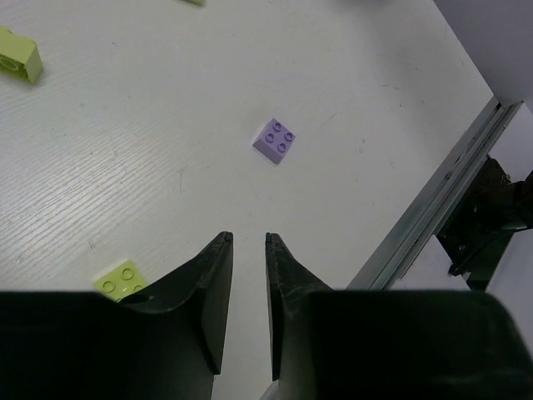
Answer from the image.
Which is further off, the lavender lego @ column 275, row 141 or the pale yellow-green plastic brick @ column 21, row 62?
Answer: The lavender lego
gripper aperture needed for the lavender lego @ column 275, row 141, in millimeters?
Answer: 33 millimeters
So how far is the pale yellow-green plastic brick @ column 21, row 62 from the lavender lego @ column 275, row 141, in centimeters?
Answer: 22.1 centimeters
